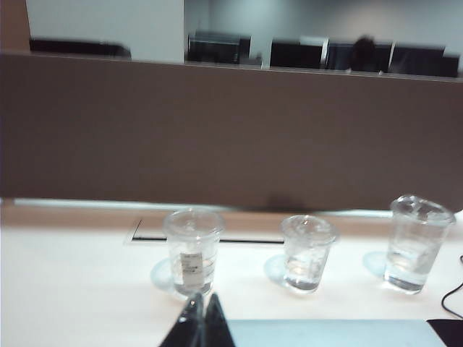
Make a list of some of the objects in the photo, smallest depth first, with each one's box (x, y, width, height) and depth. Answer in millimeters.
1. light blue mat: [228, 320, 217, 27], 439 mm
2. clear plastic cup: [163, 208, 61, 88], 466 mm
3. clear plastic cup: [281, 215, 58, 79], 501 mm
4. clear plastic cup: [384, 194, 71, 100], 502 mm
5. black object: [187, 31, 63, 33], 2401 mm
6. black computer monitor: [187, 40, 52, 24], 2412 mm
7. black object: [270, 41, 52, 28], 2506 mm
8. black object: [390, 45, 55, 31], 2734 mm
9. black computer monitor: [373, 43, 19, 30], 2964 mm

